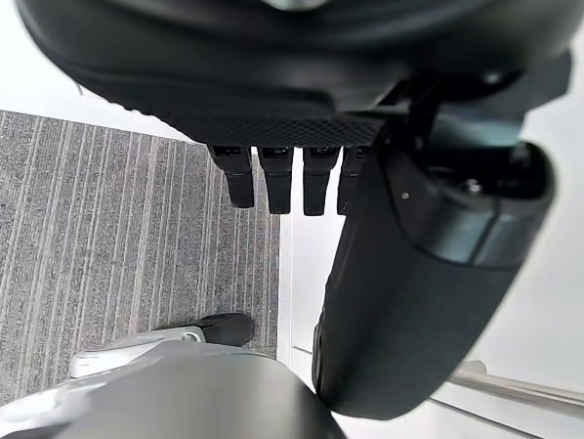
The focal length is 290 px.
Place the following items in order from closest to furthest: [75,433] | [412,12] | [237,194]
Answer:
1. [412,12]
2. [75,433]
3. [237,194]

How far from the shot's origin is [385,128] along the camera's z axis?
5.1 cm

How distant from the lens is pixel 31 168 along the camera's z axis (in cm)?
55.7

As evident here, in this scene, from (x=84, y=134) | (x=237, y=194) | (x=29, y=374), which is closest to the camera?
(x=237, y=194)

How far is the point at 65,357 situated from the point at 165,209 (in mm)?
304

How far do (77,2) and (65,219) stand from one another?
643 mm

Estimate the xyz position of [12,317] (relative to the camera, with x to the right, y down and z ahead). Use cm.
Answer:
(-46.6, 16.3, 48.8)

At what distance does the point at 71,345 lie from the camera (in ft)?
1.65

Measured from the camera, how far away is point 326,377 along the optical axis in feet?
0.24

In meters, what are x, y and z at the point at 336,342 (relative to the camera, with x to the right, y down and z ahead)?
(0.010, 0.028, 0.065)

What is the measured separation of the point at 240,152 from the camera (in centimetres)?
11.8

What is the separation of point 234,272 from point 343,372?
0.57m

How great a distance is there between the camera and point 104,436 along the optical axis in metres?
0.06

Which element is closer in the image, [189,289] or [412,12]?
[412,12]

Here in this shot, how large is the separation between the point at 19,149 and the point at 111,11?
0.71 metres

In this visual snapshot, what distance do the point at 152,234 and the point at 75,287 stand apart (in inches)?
6.15

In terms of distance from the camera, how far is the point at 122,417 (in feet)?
0.21

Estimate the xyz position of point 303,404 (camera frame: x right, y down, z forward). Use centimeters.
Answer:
(0.3, 4.8, 7.3)

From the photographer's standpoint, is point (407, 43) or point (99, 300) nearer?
point (407, 43)

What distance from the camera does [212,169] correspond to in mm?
651

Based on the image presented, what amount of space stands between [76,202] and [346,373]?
655mm

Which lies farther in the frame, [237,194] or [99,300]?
[99,300]

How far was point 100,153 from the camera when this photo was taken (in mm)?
596
